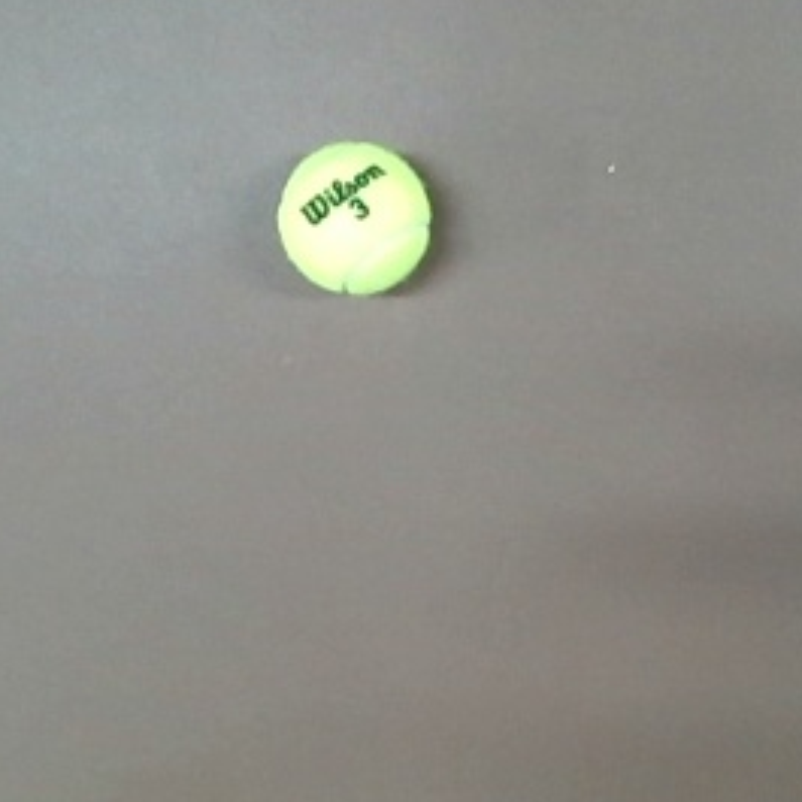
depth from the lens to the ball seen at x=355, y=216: 20.2 inches
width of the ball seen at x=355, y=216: 2.6 inches
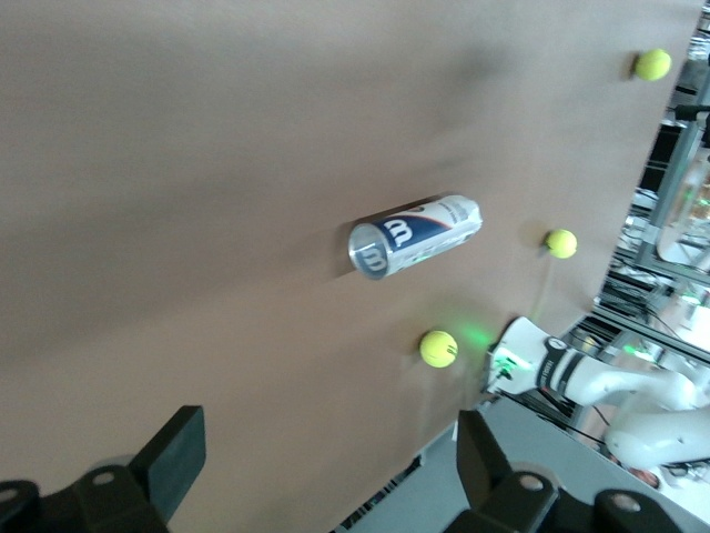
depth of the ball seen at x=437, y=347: 30.7 inches
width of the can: 2.7 inches
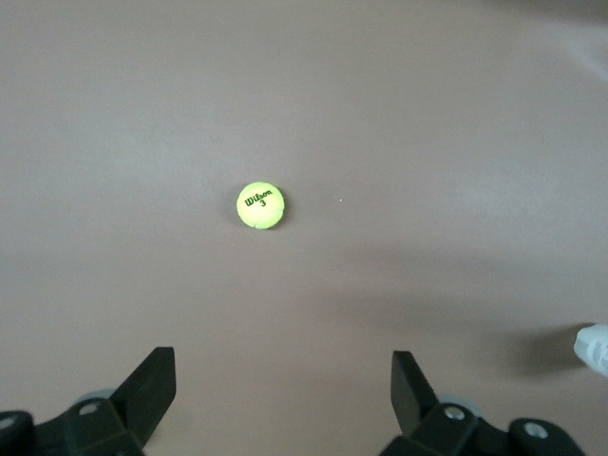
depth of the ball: 20.5 inches
